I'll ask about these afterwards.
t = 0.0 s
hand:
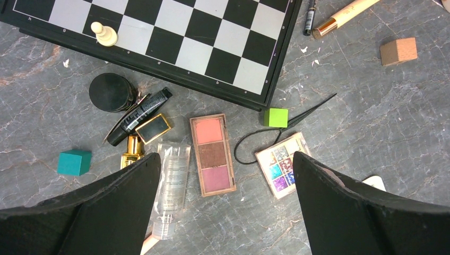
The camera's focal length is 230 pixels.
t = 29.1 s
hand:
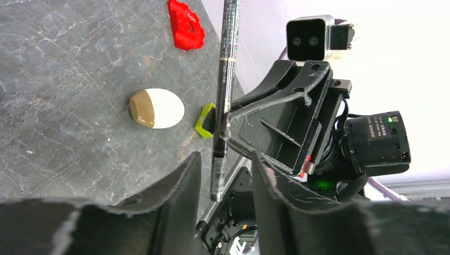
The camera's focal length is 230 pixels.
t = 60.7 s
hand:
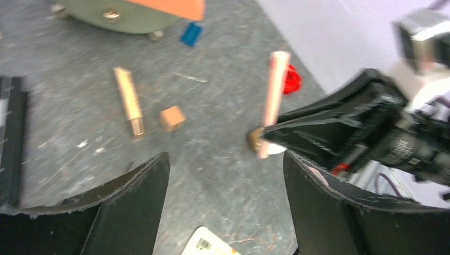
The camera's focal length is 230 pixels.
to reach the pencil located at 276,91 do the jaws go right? yes
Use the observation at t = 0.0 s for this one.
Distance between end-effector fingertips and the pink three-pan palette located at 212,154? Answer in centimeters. about 15.8 cm
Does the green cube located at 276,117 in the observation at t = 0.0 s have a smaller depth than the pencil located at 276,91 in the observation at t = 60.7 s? no
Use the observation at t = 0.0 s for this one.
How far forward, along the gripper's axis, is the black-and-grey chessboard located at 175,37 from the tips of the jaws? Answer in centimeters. about 16.9 cm
